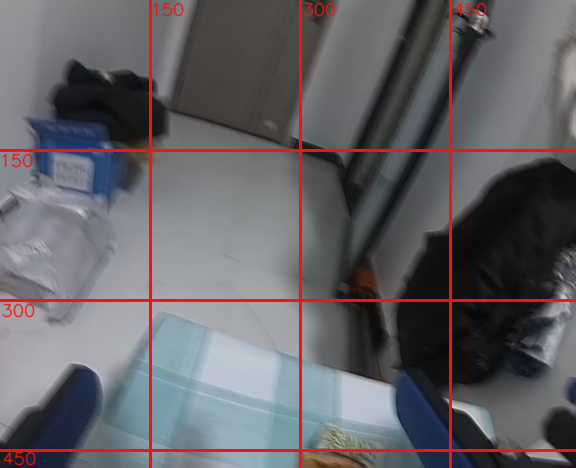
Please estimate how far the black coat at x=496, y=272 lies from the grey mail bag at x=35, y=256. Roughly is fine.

roughly 92 cm

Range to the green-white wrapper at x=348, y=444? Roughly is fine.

roughly 28 cm

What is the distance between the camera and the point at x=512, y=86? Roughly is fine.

roughly 73 cm

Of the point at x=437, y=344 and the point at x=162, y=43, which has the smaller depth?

the point at x=437, y=344

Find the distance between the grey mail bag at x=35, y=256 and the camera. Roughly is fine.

roughly 69 cm

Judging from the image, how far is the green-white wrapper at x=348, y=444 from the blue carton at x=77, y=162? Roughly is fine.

roughly 112 cm

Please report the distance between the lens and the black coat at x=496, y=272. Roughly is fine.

roughly 47 cm

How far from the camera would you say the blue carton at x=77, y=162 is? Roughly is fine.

roughly 100 cm

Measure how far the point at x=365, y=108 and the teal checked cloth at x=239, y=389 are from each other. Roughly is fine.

roughly 226 cm

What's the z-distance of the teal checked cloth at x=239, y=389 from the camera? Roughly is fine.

roughly 31 cm

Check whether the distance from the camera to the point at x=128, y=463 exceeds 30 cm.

no

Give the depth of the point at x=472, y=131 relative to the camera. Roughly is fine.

roughly 88 cm

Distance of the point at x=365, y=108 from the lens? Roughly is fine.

roughly 226 cm

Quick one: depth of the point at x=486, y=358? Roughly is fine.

roughly 49 cm

